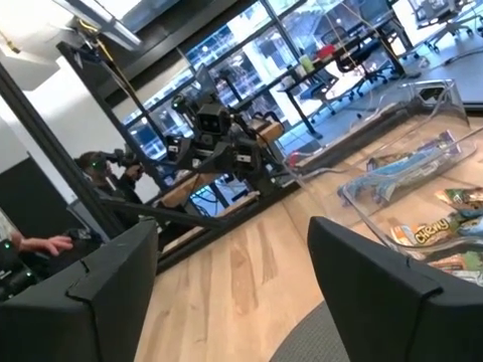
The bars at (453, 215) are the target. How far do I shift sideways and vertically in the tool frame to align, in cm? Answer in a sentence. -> It's 23.7 cm right and 9.5 cm down in the gripper's frame.
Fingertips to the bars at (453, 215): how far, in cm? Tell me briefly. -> Approximately 32.5 cm.
